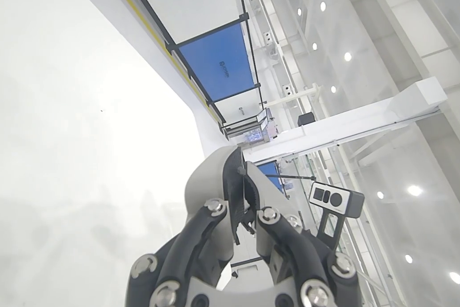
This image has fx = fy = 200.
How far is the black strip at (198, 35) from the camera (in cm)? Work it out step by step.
True size ≈ 80.4 cm
Endpoints: (167, 49), (248, 15)
Size in pixels = sqrt((248 - 167)^2 + (49 - 15)^2) = 88 px
Depth = focal length * true size / size in pixels = 200 * 80.4 / 88 = 182.7 cm
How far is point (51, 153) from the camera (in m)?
0.199
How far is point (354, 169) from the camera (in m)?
4.375
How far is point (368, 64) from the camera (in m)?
3.649
